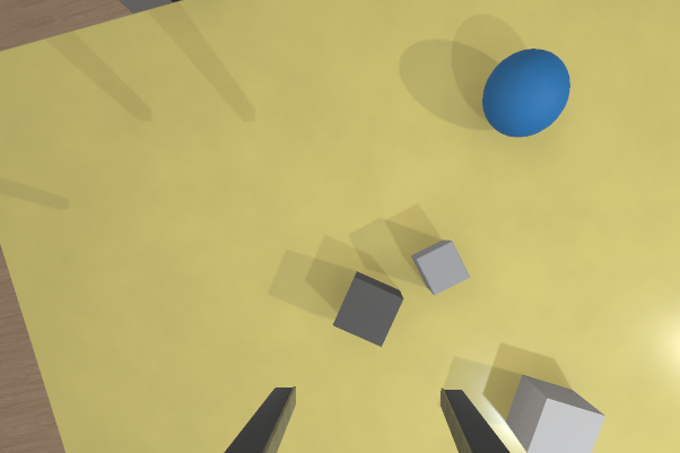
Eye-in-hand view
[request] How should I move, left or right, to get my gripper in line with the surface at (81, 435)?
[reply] Left, that's it.
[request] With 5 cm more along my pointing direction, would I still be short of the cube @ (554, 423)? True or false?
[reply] True
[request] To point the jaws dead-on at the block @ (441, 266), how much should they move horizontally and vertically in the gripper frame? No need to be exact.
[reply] Move the gripper 5 cm right and 3 cm up.
